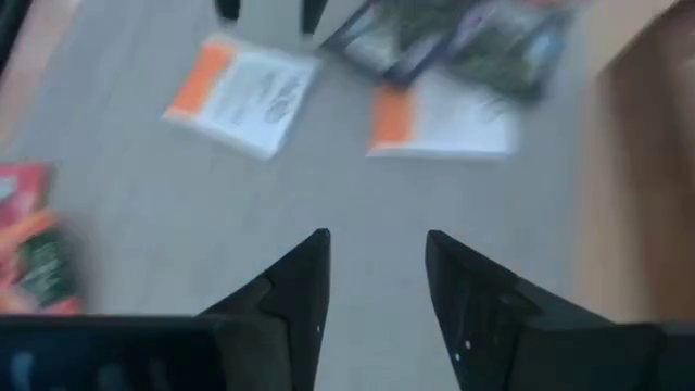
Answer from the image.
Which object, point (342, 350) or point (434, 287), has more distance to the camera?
point (342, 350)
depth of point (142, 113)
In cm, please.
23.9
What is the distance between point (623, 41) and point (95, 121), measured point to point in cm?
34.9
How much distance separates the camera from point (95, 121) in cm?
24.1
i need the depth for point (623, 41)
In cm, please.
21.8
